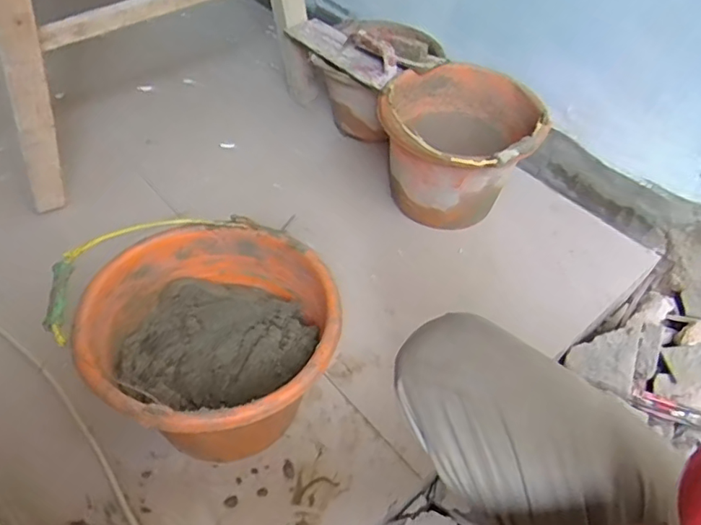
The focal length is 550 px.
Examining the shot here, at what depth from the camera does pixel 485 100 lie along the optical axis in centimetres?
101.6

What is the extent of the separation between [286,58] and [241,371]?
0.811 meters

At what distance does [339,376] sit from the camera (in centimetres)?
77.7

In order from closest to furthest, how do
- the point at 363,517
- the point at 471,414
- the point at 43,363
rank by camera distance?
the point at 471,414, the point at 363,517, the point at 43,363

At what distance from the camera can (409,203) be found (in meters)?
0.980

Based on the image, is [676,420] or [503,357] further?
[676,420]

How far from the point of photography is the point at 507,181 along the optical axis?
3.428 feet

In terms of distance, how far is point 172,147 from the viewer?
44.57 inches

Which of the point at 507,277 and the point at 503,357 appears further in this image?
the point at 507,277

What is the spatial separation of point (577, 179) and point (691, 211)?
0.642 feet

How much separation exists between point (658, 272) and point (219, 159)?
0.864m

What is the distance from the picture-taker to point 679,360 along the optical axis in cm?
86.7

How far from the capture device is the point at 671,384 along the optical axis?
86.1 cm

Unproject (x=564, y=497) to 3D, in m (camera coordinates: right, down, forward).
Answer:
(0.166, 0.182, 0.425)

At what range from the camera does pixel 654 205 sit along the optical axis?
93.2cm

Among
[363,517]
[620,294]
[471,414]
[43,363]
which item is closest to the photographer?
[471,414]

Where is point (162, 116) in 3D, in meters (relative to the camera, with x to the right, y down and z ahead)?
(-0.412, -0.319, 1.201)

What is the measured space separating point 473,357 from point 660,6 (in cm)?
54.2

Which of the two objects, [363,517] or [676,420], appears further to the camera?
[676,420]

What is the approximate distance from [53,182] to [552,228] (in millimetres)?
885

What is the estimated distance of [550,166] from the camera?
1.057 metres

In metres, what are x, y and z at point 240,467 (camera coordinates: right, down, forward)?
(-0.138, 0.256, 0.685)

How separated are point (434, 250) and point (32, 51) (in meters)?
0.699
